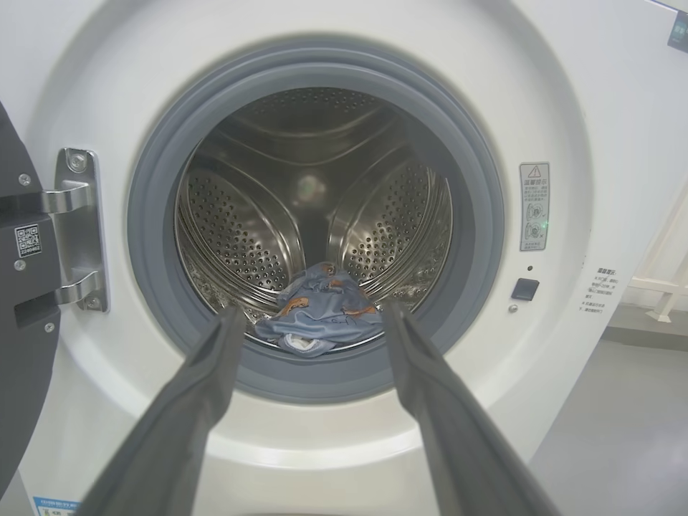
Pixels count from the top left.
Input: In three-dimensional space, how far apart are the spot at pixel <94, 405> and the steel drum at <238, 236>?
Output: 31.8 cm
Input: In three-dimensional space, how far apart are the spot at pixel <681, 284> and the spot at pixel <94, 143>?
Output: 181.1 cm
Input: In three-dimensional space, how far apart are the spot at pixel <557, 57> and the spot at pixel <565, 384>?
Output: 31.3 cm
Input: In three-dimensional space, how far apart are the spot at pixel <173, 257> and the spot at pixel <266, 416>?
Output: 19.3 cm
Input: Is the spot at pixel <565, 384> less than 20 cm away from where the picture was taken?
Output: no
Input: I want to know how far the steel drum at <238, 236> is from the camera.
Output: 56.9 cm
Input: From where this photo was taken, how far away is the spot at pixel <681, 284>?
Output: 131.8 cm
Input: How far from the camera would you say the spot at pixel <266, 416> is?
Output: 36.7 cm
